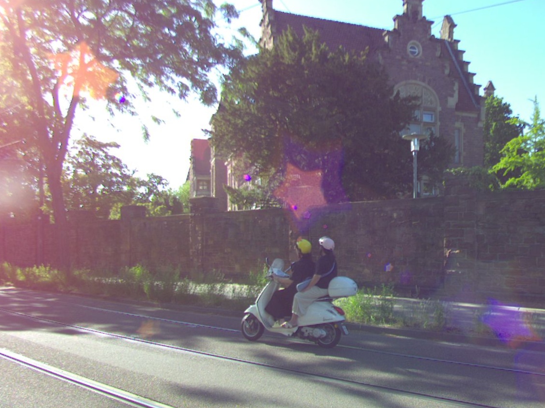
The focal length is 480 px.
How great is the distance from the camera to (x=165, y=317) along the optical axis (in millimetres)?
10429

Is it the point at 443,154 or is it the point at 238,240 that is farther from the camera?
the point at 443,154

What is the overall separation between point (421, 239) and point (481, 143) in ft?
96.2

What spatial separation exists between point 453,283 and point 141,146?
49.3 ft

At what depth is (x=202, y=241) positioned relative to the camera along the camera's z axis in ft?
54.7

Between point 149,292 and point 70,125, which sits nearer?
point 149,292

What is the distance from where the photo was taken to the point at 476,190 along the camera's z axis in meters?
9.78

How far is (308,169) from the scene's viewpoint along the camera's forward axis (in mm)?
21059

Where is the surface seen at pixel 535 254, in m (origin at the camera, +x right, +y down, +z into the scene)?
(5.15, 0.95, 8.84)

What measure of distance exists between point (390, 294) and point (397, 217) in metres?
5.13

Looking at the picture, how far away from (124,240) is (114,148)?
29.1 meters

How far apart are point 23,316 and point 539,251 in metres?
11.0

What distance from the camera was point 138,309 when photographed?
462 inches

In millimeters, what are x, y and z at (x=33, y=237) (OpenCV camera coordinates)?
(-12240, 1747, 27156)

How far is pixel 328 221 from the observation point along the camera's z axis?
1280 centimetres

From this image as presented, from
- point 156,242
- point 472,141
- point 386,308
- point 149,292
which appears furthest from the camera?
point 472,141

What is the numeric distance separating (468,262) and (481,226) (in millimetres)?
781

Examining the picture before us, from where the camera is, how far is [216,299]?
10.9 metres

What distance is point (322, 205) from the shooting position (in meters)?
12.9

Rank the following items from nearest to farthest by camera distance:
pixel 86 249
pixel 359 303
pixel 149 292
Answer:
pixel 359 303 → pixel 149 292 → pixel 86 249

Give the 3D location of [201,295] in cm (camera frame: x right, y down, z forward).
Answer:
(-162, 210, 1154)

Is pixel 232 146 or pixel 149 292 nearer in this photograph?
pixel 149 292

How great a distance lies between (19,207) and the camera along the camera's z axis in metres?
63.3
